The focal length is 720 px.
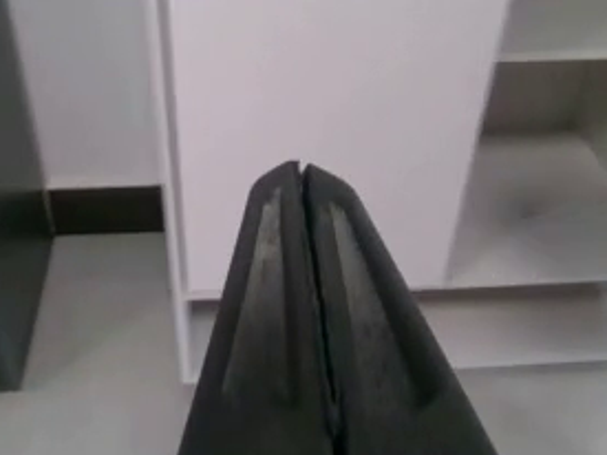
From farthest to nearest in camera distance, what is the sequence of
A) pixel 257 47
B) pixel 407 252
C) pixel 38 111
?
pixel 38 111, pixel 407 252, pixel 257 47

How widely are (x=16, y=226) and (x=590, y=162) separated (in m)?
0.499

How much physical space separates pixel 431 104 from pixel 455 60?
3.0 centimetres

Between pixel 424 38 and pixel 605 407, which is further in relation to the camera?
pixel 605 407

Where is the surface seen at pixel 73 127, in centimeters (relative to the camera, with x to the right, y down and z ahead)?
(-21.6, -9.4, 67.1)

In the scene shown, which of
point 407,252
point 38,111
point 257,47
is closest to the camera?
point 257,47

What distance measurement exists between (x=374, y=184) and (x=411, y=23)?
110mm

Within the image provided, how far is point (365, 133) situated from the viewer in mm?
456

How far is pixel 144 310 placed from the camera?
2.173ft

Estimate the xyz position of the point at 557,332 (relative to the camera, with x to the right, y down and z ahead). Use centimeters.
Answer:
(21.7, 9.0, 64.5)

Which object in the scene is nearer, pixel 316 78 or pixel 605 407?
pixel 316 78

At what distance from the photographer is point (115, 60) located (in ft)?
2.081

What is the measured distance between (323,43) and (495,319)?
0.336 metres

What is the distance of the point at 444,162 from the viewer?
475 millimetres

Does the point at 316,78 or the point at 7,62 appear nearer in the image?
the point at 316,78

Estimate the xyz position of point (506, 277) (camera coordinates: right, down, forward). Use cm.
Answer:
(15.2, 3.8, 56.4)

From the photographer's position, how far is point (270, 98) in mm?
433

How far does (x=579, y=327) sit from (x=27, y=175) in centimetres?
50.5

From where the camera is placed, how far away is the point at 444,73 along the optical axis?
43.6 centimetres

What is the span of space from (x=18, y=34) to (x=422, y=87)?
36.9 cm

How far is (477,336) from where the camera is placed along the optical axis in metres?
0.639

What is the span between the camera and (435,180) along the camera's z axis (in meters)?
0.484

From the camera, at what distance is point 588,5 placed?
1.814 ft
